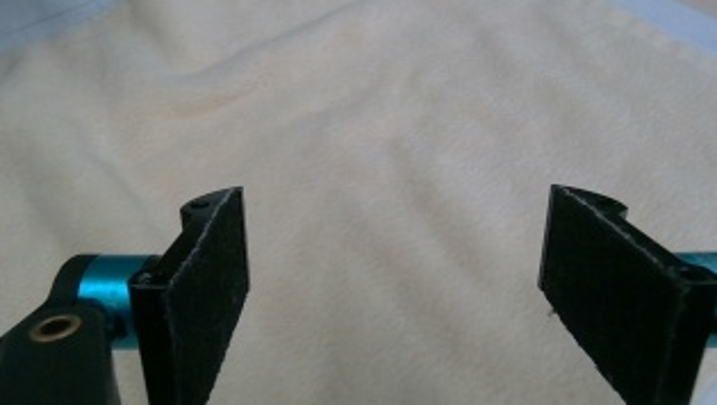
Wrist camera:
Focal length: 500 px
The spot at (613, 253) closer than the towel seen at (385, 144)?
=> yep
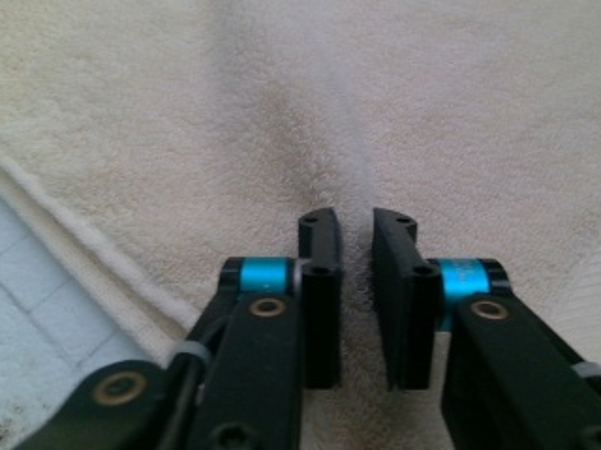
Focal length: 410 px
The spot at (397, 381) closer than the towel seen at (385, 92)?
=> yep
